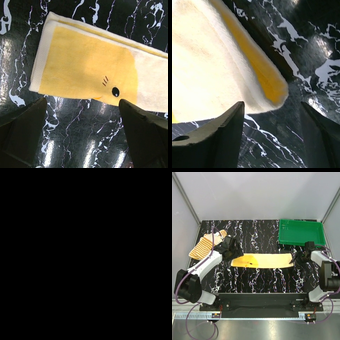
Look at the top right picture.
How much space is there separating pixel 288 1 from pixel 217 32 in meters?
0.058

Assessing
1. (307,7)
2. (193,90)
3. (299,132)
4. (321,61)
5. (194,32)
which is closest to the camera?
(307,7)

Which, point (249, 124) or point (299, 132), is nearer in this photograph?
point (299, 132)

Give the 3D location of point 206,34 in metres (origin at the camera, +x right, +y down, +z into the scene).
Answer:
(-0.040, -0.040, 0.143)

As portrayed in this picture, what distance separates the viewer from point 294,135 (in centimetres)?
20.6

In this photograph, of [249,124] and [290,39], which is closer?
[290,39]

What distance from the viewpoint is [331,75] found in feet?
0.400

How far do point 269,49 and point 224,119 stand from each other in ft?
0.206

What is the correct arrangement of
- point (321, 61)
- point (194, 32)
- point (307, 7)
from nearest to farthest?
1. point (307, 7)
2. point (321, 61)
3. point (194, 32)

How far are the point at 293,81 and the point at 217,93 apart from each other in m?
0.097

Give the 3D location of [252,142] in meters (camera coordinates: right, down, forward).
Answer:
(-0.005, 0.094, 0.284)

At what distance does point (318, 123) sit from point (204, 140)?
0.190ft

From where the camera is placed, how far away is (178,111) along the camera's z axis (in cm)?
31.7

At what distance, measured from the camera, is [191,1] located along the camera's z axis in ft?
0.403

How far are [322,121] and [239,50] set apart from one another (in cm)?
7.5

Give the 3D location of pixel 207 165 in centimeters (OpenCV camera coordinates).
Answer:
(-1.8, 3.1, 6.7)

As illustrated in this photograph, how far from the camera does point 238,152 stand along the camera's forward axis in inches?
4.89

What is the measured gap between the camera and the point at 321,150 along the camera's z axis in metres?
0.079

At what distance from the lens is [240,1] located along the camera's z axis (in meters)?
0.118

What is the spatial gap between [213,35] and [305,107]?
0.090 metres

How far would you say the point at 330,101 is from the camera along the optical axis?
0.140 metres

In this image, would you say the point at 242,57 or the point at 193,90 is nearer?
the point at 242,57

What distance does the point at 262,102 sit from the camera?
0.464 ft
